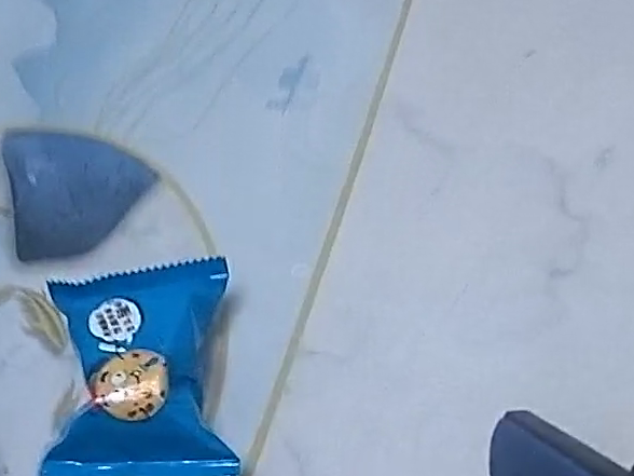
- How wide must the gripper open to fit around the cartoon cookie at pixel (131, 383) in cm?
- 2.6 centimetres
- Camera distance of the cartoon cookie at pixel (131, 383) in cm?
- 25.7 centimetres
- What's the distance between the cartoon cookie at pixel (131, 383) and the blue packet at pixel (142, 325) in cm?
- 2.4 centimetres
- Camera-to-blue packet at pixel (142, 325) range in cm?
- 27.4 centimetres
